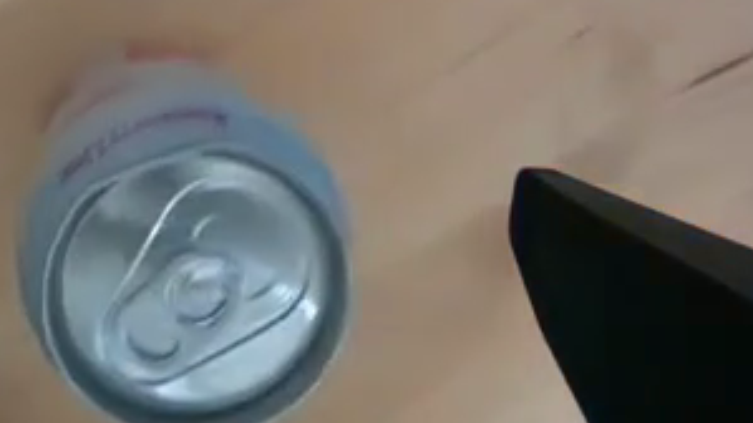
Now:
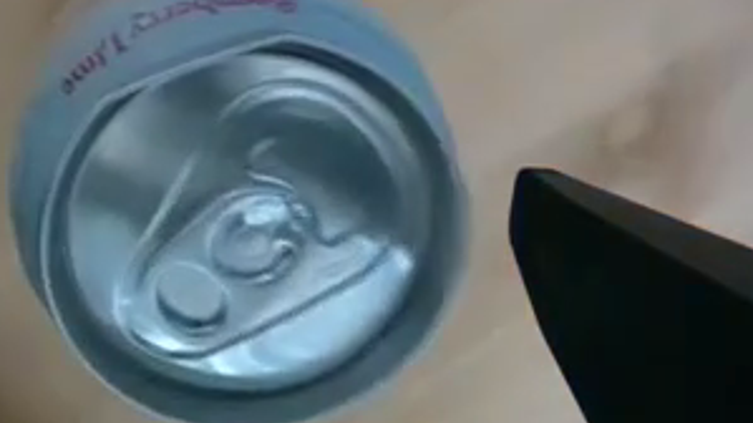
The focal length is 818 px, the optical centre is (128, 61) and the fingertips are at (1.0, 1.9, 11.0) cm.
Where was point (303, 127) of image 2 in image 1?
[235, 208]
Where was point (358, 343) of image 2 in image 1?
[279, 373]
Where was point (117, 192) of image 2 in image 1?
[98, 258]
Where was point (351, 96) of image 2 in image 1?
[270, 188]
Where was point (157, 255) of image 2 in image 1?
[127, 305]
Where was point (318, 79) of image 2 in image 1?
[246, 174]
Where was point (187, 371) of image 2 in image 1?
[151, 395]
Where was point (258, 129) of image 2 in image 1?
[202, 210]
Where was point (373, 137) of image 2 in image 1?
[285, 217]
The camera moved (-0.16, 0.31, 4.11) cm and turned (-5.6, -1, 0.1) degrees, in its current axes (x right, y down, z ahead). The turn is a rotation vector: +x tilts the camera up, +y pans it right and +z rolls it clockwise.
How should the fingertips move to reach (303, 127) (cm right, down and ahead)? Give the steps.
Match in image 1: (235, 208)
Lens distortion: small
With the camera's turn undone = (235, 208) rotated by (5.6, 1, -0.1) degrees = (248, 127)
Shift in x = 248 - 303 = -55 px
Pixels from centre = 248 - 128 = 120 px
Depth = (focal length × move right - pixels from centre × move ahead) / shift = (818 × (-0.16) - 120 × 4.11) / (-55) = (-130.88 - 493.2) / (-55) = -624.08 / (-55) = 11.3 cm
Right of the camera = (x - centre x) × depth / focal length = (303 - 128) × 11.3 / 818 = 2.4 cm
Down from the camera = (y - centre y) × depth / focal length = (127 - 61) × 11.3 / 818 = 0.9 cm
Offset = (right, down, depth) - fingertips = (2.4, 0.9, 11.3) - (1.0, 1.9, 11.0) = (1.4, -1.0, 0.3) cm
Between the fingers? maybe
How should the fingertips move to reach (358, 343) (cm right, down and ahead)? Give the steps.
Match in image 1: (279, 373)
Lens distortion: small
With the camera's turn undone = (279, 373) rotated by (5.6, 1, -0.1) degrees = (289, 285)
Shift in x = 289 - 358 = -69 px
Pixels from centre = 289 - 128 = 161 px
Depth = (focal length × move right - pixels from centre × move ahead) / shift = (818 × (-0.16) - 161 × 4.11) / (-69) = (-130.88 - 661.71) / (-69) = -792.59 / (-69) = 11.5 cm
Right of the camera = (x - centre x) × depth / focal length = (358 - 128) × 11.5 / 818 = 3.2 cm
Down from the camera = (y - centre y) × depth / focal length = (343 - 61) × 11.5 / 818 = 4.0 cm
Offset = (right, down, depth) - fingertips = (3.2, 4.0, 11.5) - (1.0, 1.9, 11.0) = (2.2, 2.1, 0.5) cm
Between the fingers? no
